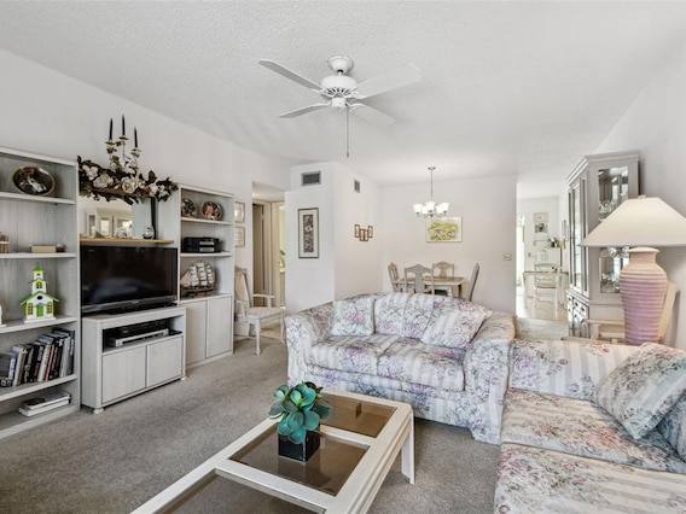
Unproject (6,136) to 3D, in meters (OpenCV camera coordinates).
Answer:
(-2.48, -0.89, 2.48)

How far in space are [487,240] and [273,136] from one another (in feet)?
14.4

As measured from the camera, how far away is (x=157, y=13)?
2017 millimetres

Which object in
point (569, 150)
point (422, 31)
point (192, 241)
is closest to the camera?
point (422, 31)

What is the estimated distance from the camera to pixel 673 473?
1.25 metres

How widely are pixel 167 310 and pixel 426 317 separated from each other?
2374mm

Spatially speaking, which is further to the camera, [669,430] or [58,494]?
[58,494]

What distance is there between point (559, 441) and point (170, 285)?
3292 millimetres

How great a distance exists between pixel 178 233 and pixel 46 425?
183 centimetres

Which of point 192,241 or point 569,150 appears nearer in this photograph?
point 192,241

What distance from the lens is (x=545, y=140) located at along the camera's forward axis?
432 cm

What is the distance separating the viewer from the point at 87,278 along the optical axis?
270 cm

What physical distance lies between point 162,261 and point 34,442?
163 cm

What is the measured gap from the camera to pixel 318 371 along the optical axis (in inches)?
109

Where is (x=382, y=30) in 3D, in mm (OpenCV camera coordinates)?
(247, -1430, 2158)

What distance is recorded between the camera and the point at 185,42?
2.29 m

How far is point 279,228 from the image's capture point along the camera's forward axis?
6951 millimetres

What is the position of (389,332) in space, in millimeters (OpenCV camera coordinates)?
(419, 682, 3090)

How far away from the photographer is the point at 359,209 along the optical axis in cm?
613

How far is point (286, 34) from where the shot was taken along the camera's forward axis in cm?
219

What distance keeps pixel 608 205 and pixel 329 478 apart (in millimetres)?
3277

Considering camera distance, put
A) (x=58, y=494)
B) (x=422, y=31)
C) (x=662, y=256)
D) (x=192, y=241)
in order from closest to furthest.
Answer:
(x=58, y=494) → (x=422, y=31) → (x=662, y=256) → (x=192, y=241)
